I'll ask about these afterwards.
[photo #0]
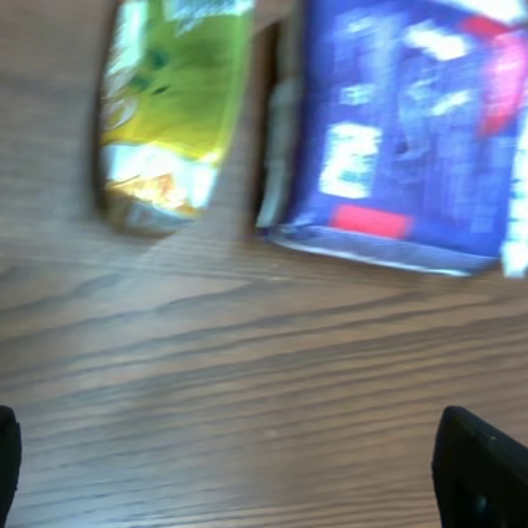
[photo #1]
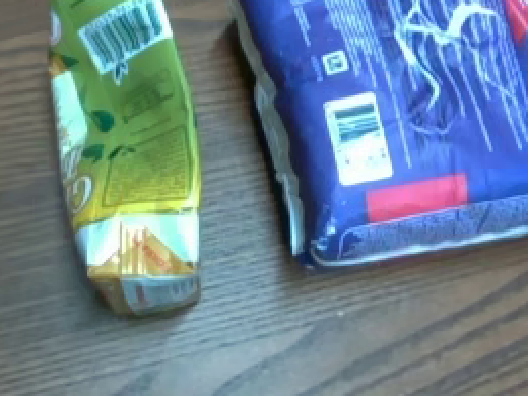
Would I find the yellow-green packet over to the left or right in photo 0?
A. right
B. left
B. left
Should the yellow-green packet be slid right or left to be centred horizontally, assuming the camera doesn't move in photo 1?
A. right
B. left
A. right
